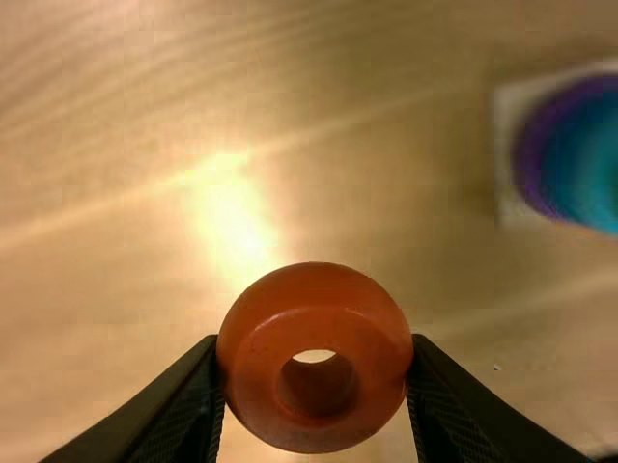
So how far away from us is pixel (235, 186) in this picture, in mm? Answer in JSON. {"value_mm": 233}
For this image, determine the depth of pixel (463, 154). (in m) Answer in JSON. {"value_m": 0.233}
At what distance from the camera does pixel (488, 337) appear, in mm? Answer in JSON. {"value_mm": 289}
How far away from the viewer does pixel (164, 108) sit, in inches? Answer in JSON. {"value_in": 8.4}
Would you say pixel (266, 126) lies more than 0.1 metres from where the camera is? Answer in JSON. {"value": true}
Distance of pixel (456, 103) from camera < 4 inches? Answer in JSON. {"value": false}
